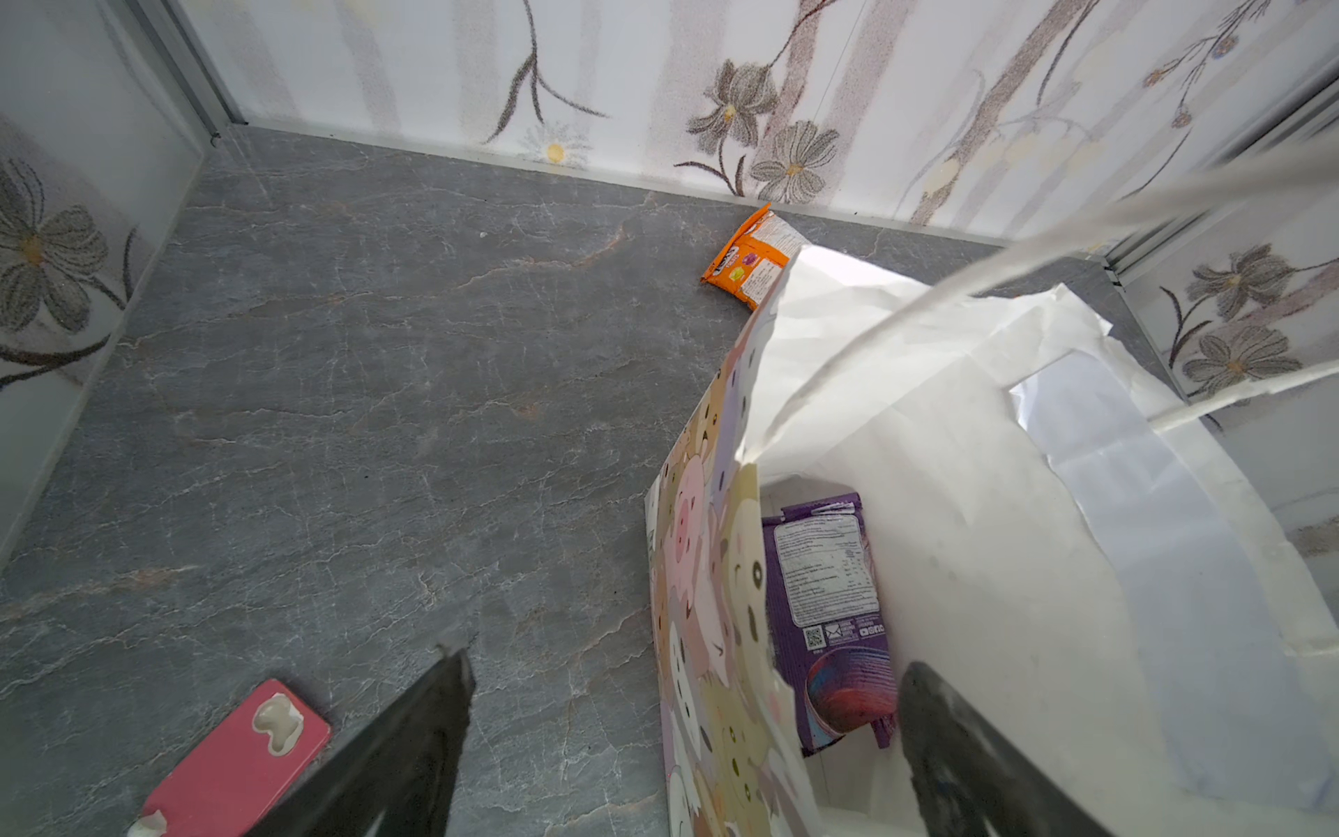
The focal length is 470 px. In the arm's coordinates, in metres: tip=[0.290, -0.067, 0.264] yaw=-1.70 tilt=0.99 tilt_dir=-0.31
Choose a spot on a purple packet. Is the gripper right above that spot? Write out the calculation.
Purple packet: at (830, 640)
Going straight down, the gripper lands at: (582, 686)
Error right in the picture ≈ 0.143 m
Error up in the picture ≈ 0.022 m
Picture right, in the arm's axes = (cos(yaw), sin(yaw)) = (cos(-1.70), sin(-1.70)) = (-0.129, -0.992)
Picture up, in the arm's axes = (-sin(yaw), cos(yaw)) = (0.992, -0.129)
Move = error right * picture right + error up * picture up = 0.143 * (-0.129, -0.992) + 0.022 * (0.992, -0.129) = (0.003, -0.145) m
Goal = tip + move = (0.290, -0.067) + (0.003, -0.145) = (0.293, -0.212) m
Distance to move = sqrt(0.003^2 + (-0.145)^2) = 0.145 m
Lined up (within 0.02 m)? 0.145 >= 0.02, so no
